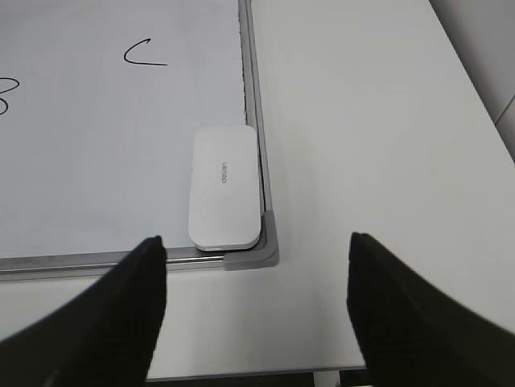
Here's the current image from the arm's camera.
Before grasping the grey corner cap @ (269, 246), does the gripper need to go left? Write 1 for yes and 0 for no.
0
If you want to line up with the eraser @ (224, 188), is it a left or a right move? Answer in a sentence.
Aligning the TCP with the eraser @ (224, 188) requires a shift to the left.
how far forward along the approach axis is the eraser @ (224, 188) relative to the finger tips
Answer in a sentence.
Along the gripper's pointing direction, the eraser @ (224, 188) lies ahead of the fingertips by 21.9 centimetres.
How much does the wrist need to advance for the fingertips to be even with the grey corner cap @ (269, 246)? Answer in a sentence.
The along-axis distance from the fingertips to the grey corner cap @ (269, 246) works out to 17.3 centimetres.
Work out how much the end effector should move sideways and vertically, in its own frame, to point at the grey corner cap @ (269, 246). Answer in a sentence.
To center the grey corner cap @ (269, 246) on the tool axis, the gripper moves 1.5 centimetres right and 11.2 centimetres down.
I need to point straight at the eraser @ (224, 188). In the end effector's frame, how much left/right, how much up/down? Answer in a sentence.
In the end effector's frame, pointing the fingers straight at the eraser @ (224, 188) calls for a shift of 2.4 centimetres left and 8.1 centimetres down.
